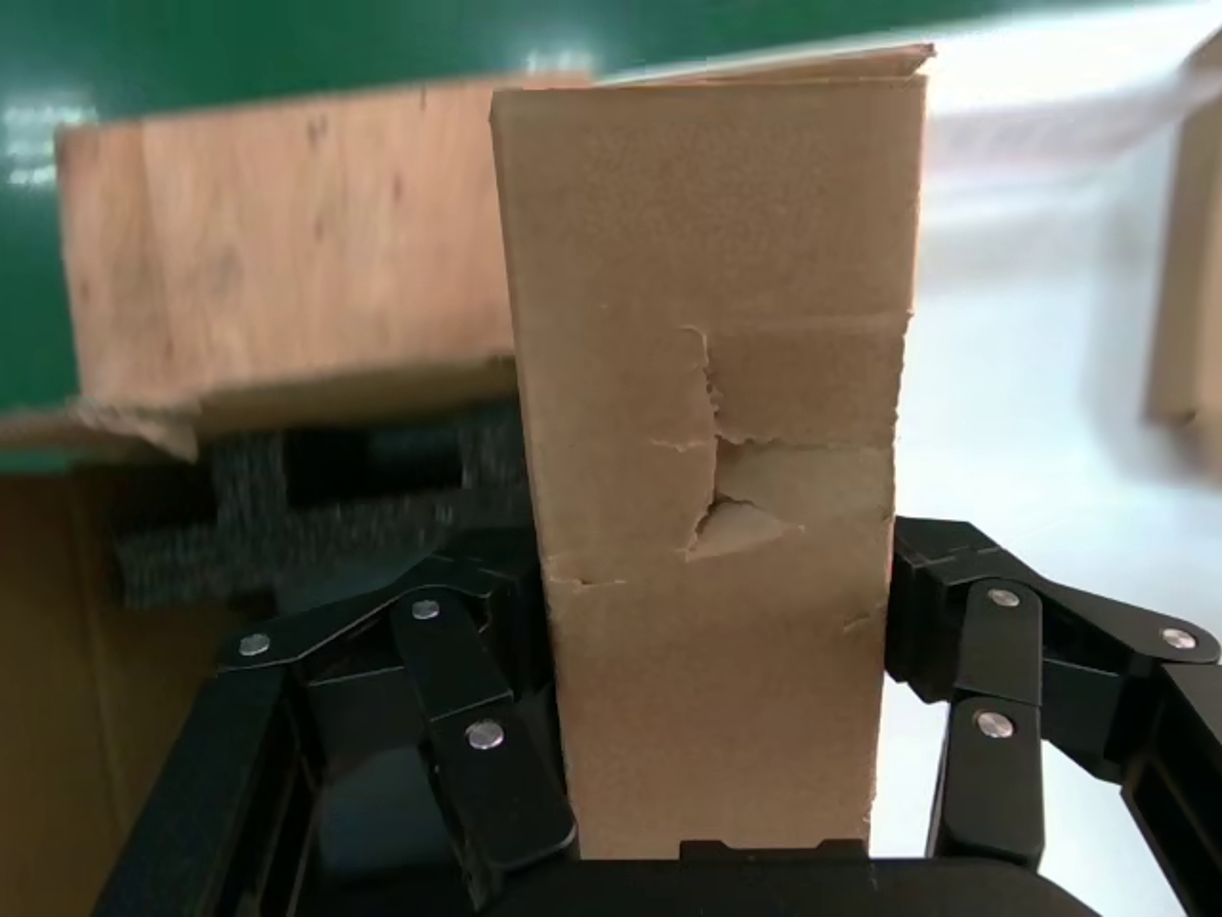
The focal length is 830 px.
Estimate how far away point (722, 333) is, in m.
0.116
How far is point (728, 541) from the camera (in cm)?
12.8
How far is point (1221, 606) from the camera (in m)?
0.530
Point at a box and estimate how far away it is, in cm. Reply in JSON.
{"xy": [709, 199], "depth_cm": 10.9}
